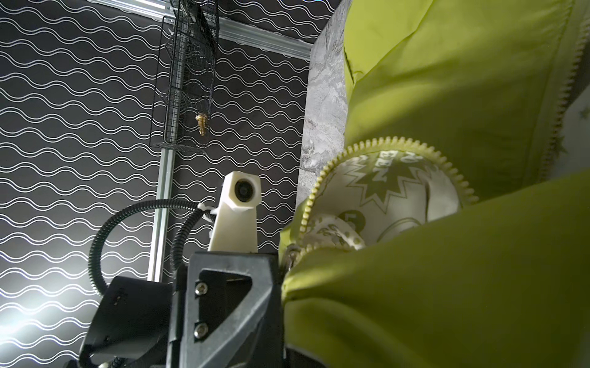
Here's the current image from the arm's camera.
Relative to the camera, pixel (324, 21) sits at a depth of 59 centimetres.
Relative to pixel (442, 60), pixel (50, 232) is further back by 36 centimetres.
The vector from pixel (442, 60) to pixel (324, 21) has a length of 53 centimetres.
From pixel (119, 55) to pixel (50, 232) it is 48 centimetres.
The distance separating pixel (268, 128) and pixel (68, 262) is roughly 65 centimetres.
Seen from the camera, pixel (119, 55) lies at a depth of 58 centimetres.
